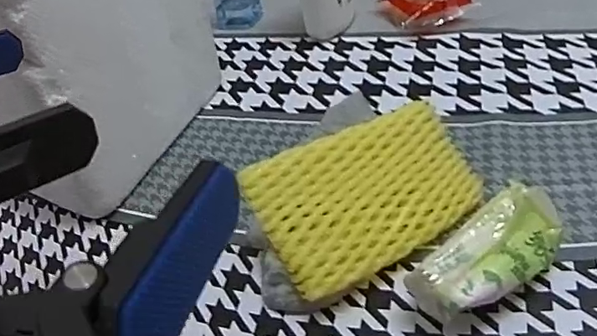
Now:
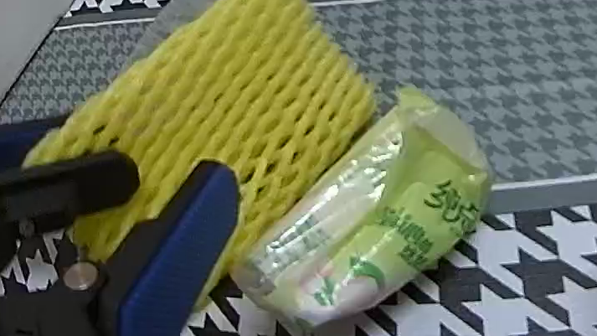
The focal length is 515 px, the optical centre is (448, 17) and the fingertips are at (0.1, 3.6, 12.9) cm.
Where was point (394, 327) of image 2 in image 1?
[497, 325]
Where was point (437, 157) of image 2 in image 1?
[534, 215]
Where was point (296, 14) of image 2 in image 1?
[433, 129]
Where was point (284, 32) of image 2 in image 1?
[426, 141]
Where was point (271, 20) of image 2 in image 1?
[416, 130]
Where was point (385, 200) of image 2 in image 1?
[503, 238]
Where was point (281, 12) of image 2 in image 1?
[423, 127]
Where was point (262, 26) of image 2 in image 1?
[413, 136]
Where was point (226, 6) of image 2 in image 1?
[386, 119]
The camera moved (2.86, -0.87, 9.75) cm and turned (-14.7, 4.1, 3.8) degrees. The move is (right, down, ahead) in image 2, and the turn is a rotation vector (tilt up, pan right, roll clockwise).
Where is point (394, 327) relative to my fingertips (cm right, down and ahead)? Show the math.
In image 1: (497, 325)
Lens distortion: too large to triangulate
Depth ≈ 12.6 cm
Right of the camera ≈ -1.5 cm
Down from the camera ≈ 8.7 cm
Offset = (right, down, depth) - fingertips = (-1.5, 8.7, 12.6) - (0.1, 3.6, 12.9) = (-1.6, 5.1, -0.3) cm
Would closing now pinch that exact spot? no
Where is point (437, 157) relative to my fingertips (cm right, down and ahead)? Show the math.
In image 1: (534, 215)
Lens distortion: too large to triangulate
Depth ≈ 13.3 cm
Right of the camera = (x - centre x) · depth / focal length = (437 - 448) · 13.3 / 515 = -0.3 cm
Down from the camera = (y - centre y) · depth / focal length = (157 - 17) · 13.3 / 515 = 3.6 cm
Offset = (right, down, depth) - fingertips = (-0.3, 3.6, 13.3) - (0.1, 3.6, 12.9) = (-0.4, 0.0, 0.4) cm
Would closing now pinch that exact spot? yes
